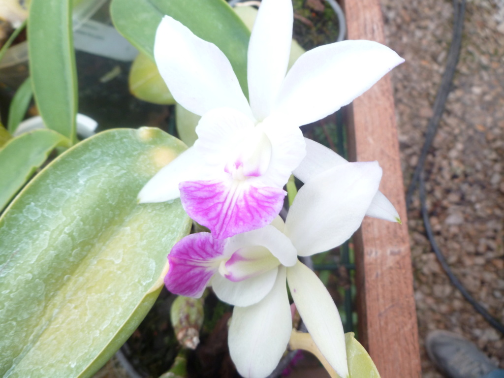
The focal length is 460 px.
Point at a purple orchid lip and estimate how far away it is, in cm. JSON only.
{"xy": [230, 205], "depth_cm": 17.7}
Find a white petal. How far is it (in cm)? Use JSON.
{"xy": [331, 79], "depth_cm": 17.4}
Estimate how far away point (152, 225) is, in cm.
19.7
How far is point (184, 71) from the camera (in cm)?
18.0
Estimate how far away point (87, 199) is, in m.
0.195
